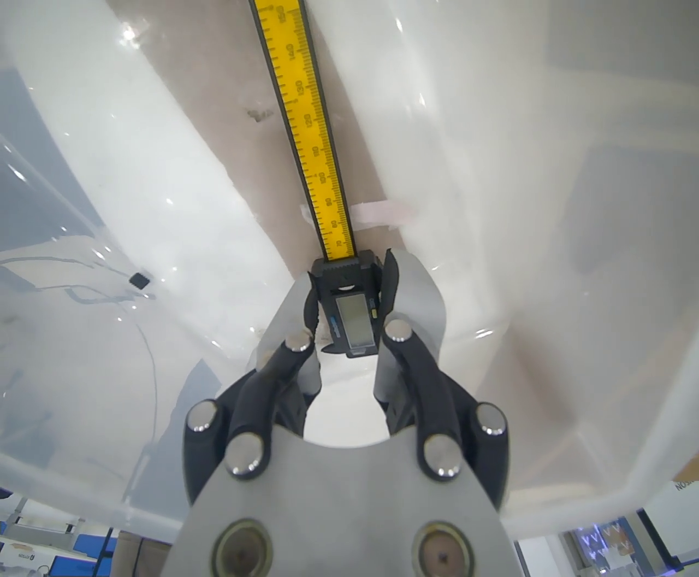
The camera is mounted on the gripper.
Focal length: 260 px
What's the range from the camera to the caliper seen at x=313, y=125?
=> about 90 mm
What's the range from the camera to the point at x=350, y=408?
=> about 229 mm
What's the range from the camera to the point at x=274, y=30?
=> about 73 mm
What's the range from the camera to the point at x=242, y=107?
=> about 95 mm
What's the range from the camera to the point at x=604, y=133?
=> about 100 mm
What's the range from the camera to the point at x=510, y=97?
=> about 93 mm
